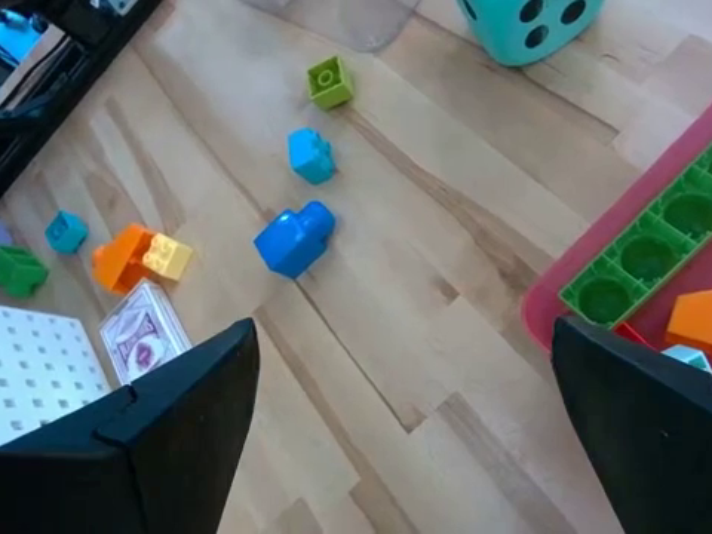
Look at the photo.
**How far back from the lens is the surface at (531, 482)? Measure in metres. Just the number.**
0.271

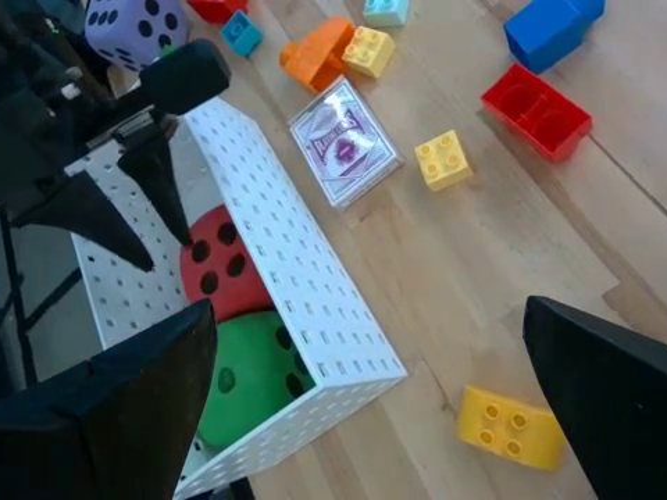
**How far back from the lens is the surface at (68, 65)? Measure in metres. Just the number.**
0.227

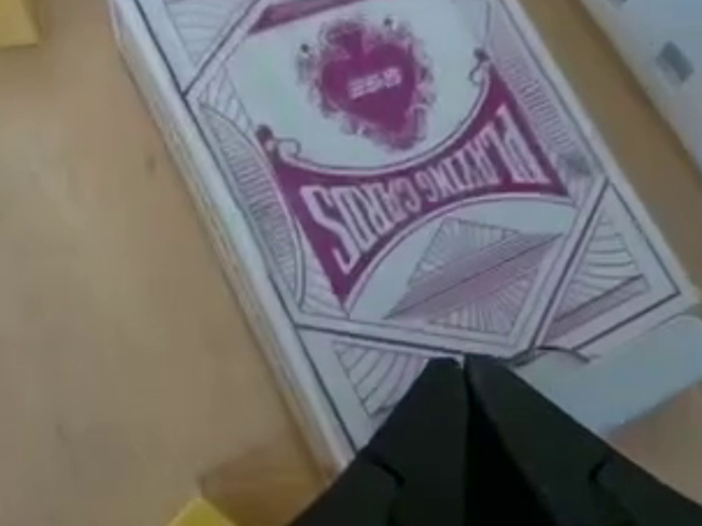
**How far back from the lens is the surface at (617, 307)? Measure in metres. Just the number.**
0.117

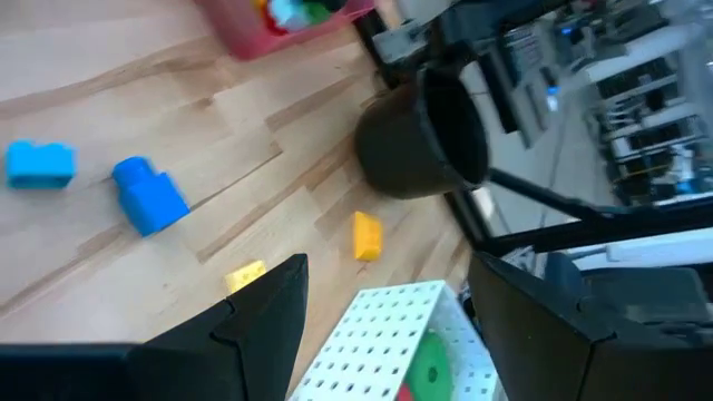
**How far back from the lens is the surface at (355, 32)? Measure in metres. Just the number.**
0.592

